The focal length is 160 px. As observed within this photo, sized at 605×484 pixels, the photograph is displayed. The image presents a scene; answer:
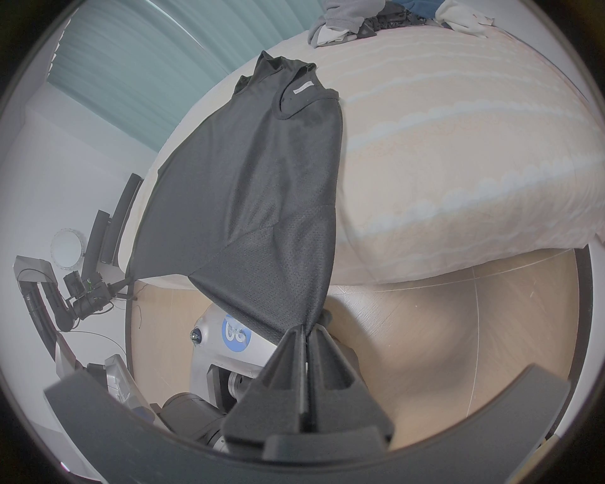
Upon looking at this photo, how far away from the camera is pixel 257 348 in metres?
0.277

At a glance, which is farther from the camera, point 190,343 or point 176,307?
point 176,307

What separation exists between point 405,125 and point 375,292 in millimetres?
443

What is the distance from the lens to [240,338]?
29.9cm

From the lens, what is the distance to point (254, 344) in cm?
28.3

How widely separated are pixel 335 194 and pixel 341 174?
0.68 inches

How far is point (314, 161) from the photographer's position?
5.27 inches

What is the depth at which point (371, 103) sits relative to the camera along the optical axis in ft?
0.410

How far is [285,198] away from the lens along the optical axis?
0.146 metres

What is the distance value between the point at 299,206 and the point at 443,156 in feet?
0.380

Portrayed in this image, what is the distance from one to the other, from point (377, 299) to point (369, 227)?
399mm

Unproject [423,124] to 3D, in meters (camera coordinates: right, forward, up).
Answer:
(0.096, 0.093, 0.093)

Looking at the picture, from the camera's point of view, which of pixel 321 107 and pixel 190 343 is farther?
pixel 190 343

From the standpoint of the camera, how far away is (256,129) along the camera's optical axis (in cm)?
19.7

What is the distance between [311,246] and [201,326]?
0.431 meters

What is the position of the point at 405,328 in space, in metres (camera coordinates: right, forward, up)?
(0.284, 0.372, -0.237)

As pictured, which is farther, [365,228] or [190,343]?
[190,343]

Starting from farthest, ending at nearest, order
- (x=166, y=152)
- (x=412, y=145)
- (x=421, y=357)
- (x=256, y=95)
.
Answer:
(x=166, y=152) → (x=421, y=357) → (x=256, y=95) → (x=412, y=145)

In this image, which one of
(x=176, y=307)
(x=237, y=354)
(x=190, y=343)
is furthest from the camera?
(x=176, y=307)

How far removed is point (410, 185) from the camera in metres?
0.097

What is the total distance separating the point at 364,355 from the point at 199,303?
34.08 inches

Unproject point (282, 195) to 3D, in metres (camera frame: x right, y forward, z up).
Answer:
(-0.019, 0.150, 0.044)

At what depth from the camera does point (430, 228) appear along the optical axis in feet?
0.347
